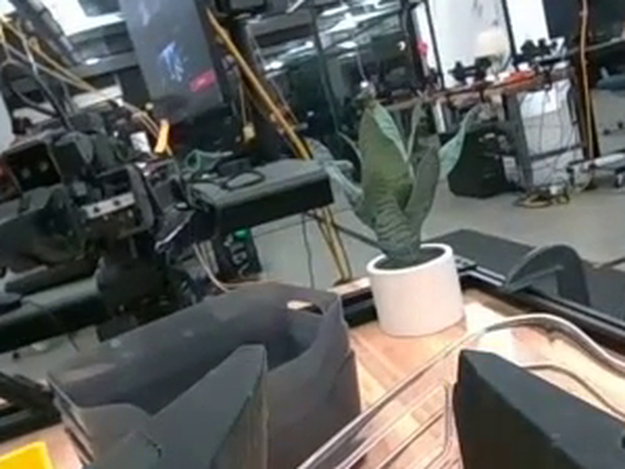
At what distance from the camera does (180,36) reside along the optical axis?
1179mm

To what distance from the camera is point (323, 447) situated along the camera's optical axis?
0.46 meters

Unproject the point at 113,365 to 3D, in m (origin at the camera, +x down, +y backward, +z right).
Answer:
(0.100, -0.509, -0.151)

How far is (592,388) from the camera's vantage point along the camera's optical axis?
0.51 m

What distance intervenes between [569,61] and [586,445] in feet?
14.43

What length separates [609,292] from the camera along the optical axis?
105.79 inches

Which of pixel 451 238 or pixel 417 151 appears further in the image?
pixel 451 238

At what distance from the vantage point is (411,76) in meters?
5.05

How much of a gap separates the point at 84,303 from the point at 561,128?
13.454 feet

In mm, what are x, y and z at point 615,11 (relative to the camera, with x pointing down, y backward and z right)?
(-1311, -4007, 1784)

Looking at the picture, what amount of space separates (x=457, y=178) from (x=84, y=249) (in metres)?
4.54

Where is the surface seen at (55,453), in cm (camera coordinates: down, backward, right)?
(21.0, -63.7, -24.7)

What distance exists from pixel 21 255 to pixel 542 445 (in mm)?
525

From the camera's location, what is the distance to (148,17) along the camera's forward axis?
1.32 m

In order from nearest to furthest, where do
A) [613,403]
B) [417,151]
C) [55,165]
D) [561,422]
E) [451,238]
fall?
[561,422]
[613,403]
[55,165]
[417,151]
[451,238]

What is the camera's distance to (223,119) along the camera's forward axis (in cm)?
114.6

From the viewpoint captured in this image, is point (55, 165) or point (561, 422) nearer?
point (561, 422)

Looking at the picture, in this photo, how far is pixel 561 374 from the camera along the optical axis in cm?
54.3

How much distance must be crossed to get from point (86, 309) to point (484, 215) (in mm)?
3583

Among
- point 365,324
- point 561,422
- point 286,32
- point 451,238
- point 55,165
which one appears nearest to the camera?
point 561,422

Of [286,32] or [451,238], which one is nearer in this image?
[451,238]

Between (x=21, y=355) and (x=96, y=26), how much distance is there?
3724 mm

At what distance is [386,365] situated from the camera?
64.9 cm
